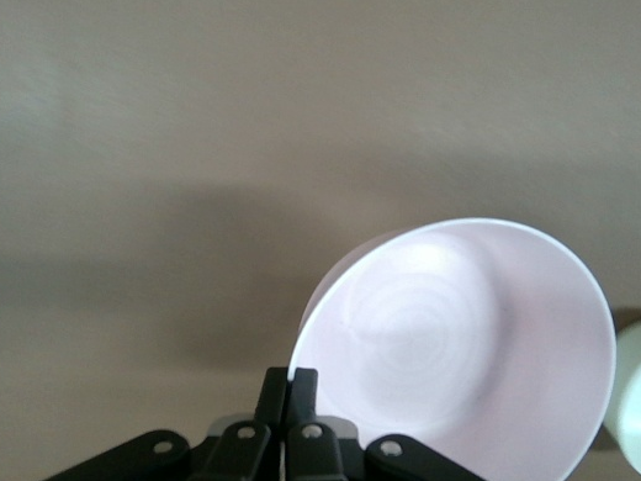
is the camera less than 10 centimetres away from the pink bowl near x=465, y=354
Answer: No.
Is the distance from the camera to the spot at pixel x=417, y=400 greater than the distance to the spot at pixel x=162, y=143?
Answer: No.
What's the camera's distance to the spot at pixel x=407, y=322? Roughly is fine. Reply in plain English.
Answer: 20 centimetres or so.
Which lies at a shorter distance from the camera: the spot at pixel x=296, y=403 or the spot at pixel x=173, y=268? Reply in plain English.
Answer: The spot at pixel x=296, y=403, it seems.
